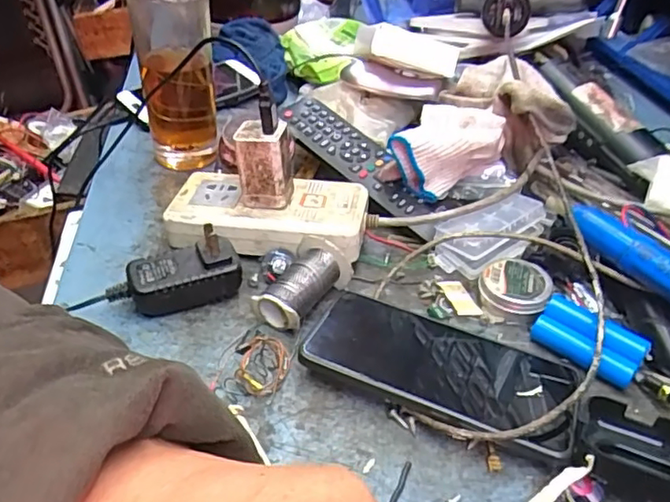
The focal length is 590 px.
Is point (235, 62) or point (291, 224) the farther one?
point (235, 62)

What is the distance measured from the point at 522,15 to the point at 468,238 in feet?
0.99

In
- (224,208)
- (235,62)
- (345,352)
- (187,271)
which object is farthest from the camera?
(235,62)

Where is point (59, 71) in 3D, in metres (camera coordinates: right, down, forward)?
(-0.824, -0.536, 1.779)

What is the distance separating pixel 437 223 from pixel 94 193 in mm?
301

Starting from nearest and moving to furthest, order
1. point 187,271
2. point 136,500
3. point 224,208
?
point 136,500
point 187,271
point 224,208

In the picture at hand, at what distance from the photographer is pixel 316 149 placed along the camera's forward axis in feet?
1.70

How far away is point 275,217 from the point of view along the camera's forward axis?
440 mm

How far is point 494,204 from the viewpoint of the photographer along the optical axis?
45.6 cm

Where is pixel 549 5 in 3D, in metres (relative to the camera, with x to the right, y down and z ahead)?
(0.268, -0.306, 0.734)

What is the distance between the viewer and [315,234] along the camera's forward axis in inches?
16.87

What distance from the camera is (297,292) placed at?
394 mm

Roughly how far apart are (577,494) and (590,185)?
30.3 cm

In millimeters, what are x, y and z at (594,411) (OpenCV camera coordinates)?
(147, 91, 336)

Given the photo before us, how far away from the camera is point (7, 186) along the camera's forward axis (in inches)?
30.88

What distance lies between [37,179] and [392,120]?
504 millimetres

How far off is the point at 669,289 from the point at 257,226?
27.9cm

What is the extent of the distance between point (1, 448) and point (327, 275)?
0.25m

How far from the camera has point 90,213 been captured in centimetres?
50.0

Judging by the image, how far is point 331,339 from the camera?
371 millimetres

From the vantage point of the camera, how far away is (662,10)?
2.521 feet

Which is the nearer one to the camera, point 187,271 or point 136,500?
point 136,500

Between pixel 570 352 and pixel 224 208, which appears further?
pixel 224 208
